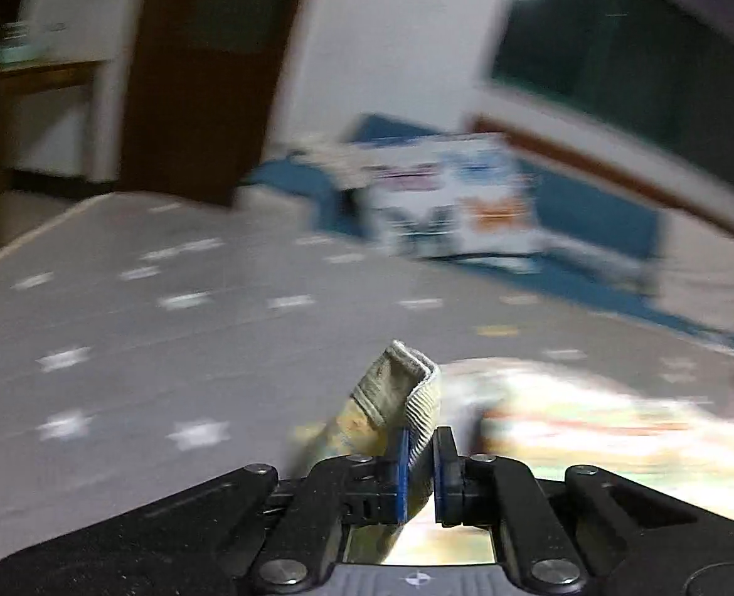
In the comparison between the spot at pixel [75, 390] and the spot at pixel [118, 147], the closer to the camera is the spot at pixel [75, 390].
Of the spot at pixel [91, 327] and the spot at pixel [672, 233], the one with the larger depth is the spot at pixel [672, 233].
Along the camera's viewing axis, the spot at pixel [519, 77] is 2.3 meters out.
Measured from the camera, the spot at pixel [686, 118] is 2.2 meters away.
